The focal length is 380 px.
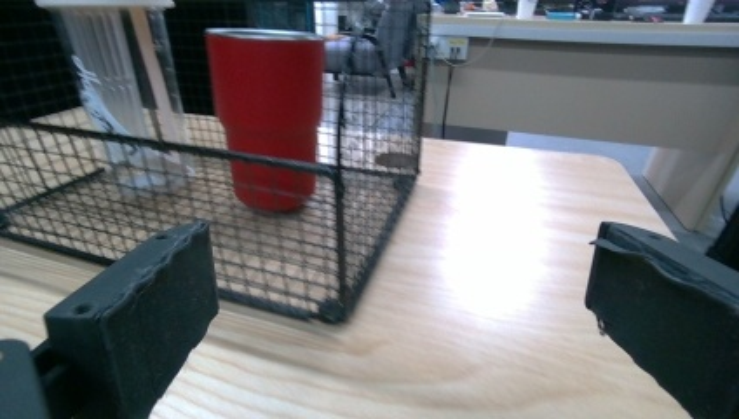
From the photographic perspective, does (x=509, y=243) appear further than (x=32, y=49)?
No

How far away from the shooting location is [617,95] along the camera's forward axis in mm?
1381

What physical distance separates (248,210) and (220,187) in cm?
6.4

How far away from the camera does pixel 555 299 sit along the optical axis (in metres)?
0.24

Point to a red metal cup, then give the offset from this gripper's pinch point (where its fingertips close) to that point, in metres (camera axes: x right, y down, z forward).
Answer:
(265, 112), offset (-0.081, -0.074, 0.152)

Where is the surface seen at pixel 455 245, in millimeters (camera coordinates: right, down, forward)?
(67, 28, 293)

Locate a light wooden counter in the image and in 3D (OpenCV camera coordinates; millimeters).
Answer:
[591, 70], at (809, -502, 1365)

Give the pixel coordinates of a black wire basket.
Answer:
[337,175]

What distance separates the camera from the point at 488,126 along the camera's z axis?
155.0cm

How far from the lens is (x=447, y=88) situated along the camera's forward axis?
4.994ft

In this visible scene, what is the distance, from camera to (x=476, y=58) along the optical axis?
1.45 m

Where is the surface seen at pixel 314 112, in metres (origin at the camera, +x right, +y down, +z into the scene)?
(-0.041, -0.073, 0.287)

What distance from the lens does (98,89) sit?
0.941 ft

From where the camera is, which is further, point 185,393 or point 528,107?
point 528,107

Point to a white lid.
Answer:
[107,4]

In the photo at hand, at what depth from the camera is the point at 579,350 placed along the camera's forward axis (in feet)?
0.68

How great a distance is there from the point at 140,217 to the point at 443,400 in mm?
283

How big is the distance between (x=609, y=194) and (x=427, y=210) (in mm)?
185

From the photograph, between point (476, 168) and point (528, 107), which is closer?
point (476, 168)

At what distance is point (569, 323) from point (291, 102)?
229 millimetres

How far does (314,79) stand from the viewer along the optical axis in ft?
0.90
